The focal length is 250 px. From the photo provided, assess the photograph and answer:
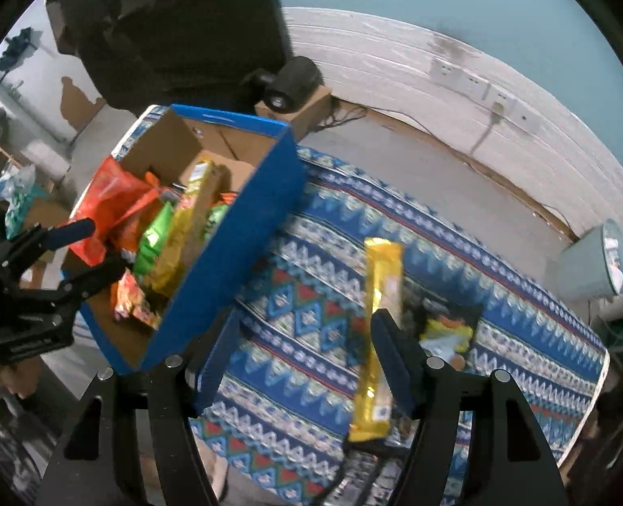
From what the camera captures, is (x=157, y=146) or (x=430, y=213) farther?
(x=157, y=146)

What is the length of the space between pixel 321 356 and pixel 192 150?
37.7 centimetres

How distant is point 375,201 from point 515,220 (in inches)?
27.99

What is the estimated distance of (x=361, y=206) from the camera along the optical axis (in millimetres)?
291

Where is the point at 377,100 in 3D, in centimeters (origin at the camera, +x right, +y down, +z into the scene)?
(23.6, -53.4, 73.1)

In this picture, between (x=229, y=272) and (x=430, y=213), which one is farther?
(x=430, y=213)

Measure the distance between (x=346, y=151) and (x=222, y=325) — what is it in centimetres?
80.3

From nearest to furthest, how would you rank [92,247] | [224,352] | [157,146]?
1. [224,352]
2. [92,247]
3. [157,146]

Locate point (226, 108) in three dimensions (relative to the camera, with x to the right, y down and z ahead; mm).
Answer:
(-273, -469, 674)

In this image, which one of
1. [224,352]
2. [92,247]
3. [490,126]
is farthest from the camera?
[490,126]

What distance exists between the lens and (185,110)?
0.921 feet

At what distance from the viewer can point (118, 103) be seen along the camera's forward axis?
495 mm

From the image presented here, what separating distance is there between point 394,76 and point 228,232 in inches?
29.02

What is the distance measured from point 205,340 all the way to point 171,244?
0.195 meters

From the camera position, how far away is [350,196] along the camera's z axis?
0.293m

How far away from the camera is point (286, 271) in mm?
279

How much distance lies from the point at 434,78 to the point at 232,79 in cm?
60.9

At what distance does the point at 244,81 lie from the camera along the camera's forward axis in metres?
0.642

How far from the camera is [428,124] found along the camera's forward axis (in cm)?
69.4

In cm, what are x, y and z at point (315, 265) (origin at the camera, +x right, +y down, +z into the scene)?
(0.5, 1.4, 27.7)

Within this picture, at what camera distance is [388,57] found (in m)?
0.543

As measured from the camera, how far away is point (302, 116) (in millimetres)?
742

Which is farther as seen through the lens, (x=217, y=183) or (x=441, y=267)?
(x=217, y=183)
